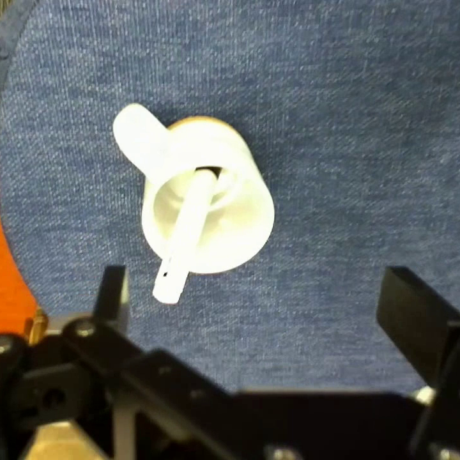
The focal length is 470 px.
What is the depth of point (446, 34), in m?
0.36
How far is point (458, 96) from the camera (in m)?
0.39
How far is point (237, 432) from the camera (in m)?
0.07
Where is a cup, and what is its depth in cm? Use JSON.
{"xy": [212, 147], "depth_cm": 31.7}
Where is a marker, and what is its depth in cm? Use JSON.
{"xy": [186, 232], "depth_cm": 32.4}
